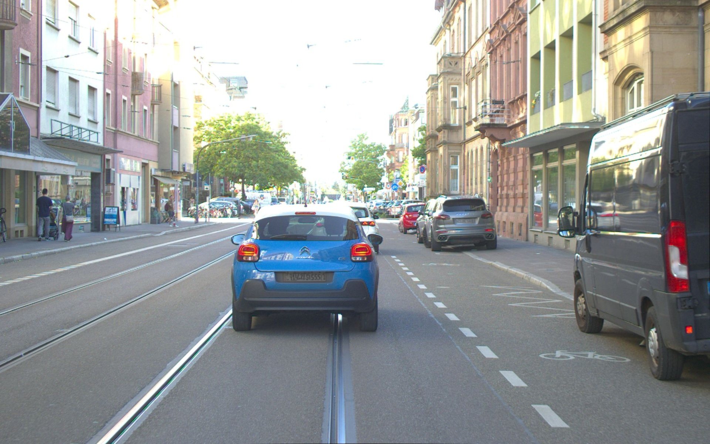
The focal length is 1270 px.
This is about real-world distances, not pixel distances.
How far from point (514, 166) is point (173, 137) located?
3157 cm

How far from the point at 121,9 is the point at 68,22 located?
39.6 feet

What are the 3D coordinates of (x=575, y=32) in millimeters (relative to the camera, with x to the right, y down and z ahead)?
(6591, -5418, 37400)

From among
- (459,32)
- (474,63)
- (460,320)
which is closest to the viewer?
(460,320)

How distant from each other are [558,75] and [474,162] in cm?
2730

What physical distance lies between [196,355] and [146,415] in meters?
3.44

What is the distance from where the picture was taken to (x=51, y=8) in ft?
155

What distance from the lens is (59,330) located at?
49.2ft

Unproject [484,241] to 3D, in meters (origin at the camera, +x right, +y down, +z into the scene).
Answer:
(4.00, 0.71, 38.43)

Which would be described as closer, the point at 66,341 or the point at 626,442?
the point at 626,442

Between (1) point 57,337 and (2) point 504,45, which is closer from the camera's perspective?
(1) point 57,337

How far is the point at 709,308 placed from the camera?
1042 cm

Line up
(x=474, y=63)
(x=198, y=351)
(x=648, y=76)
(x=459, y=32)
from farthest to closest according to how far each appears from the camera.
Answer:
(x=459, y=32) → (x=474, y=63) → (x=648, y=76) → (x=198, y=351)

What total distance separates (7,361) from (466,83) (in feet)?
190

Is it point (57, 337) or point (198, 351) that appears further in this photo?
point (57, 337)

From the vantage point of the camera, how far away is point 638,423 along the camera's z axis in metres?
9.09

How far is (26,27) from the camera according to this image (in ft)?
142

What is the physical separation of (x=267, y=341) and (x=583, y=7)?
2439 cm

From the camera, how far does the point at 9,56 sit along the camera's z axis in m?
42.9

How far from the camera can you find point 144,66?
70.3 m

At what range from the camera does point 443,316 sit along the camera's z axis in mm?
16936

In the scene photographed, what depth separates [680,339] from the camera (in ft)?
35.3

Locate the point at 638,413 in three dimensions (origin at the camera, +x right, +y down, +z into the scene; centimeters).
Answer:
(213, 145, 944)
